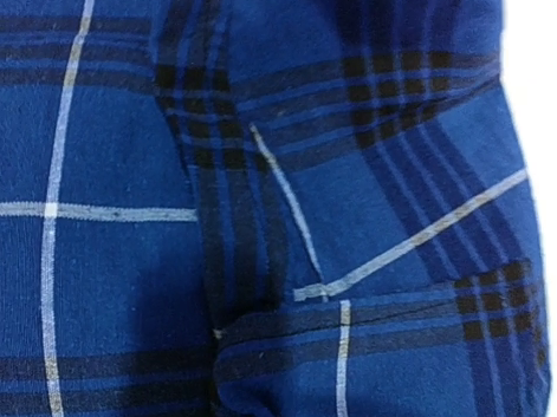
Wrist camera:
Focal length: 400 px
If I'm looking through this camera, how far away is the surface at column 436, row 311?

~12.0 cm

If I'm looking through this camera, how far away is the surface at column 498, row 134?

~14.5 cm

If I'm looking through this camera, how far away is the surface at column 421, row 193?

~12.8 cm

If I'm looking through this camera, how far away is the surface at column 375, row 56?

~13.2 cm

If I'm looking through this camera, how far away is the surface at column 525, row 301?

~12.7 cm

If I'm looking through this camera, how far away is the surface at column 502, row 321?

~12.3 cm

